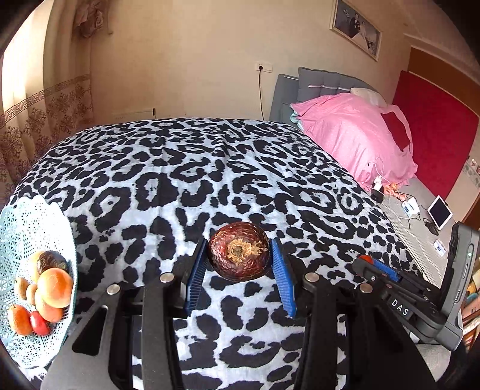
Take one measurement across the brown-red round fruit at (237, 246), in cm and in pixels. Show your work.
Actual span ≈ 3.8 cm
Opposite edges: (235, 222), (241, 281)
Span in pixels = √((241 − 235)² + (281 − 222)²) = 59 px
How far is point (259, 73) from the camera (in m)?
1.436
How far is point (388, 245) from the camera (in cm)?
24.7
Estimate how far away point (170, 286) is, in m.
0.069
